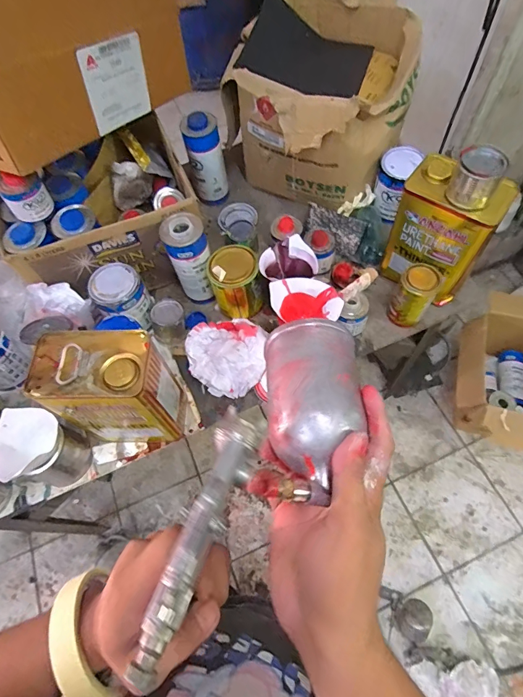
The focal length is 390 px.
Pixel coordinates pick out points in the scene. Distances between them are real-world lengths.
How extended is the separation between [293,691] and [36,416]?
0.58 m

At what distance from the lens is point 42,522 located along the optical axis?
3.184ft

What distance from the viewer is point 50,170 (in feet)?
2.66

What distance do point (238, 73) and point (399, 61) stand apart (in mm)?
372

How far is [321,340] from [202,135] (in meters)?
0.77

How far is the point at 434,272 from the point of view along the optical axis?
70.9 centimetres

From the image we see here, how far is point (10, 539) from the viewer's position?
139.1cm

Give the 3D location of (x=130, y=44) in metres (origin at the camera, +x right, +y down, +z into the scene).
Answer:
(-0.242, -0.564, 0.718)

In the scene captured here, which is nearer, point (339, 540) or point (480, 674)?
point (339, 540)

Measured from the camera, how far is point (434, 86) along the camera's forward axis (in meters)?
1.65

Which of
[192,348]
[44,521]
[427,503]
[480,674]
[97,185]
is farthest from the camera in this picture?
[427,503]

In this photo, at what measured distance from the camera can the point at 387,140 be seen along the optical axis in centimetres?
87.2

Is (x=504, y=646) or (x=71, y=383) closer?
(x=71, y=383)

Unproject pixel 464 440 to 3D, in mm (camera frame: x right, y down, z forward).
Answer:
(730, 332, 1394)

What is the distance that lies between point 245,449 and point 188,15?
9.122ft

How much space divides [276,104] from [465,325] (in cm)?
106.7

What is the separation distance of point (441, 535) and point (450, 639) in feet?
0.93

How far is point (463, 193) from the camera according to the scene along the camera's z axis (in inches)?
25.03

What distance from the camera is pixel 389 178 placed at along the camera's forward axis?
869 millimetres

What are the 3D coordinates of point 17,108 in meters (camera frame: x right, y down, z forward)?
(-0.378, -0.372, 0.601)

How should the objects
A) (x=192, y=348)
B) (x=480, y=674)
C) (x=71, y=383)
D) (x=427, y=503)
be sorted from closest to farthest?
(x=71, y=383) < (x=192, y=348) < (x=480, y=674) < (x=427, y=503)

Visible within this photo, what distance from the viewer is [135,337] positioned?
1.837ft
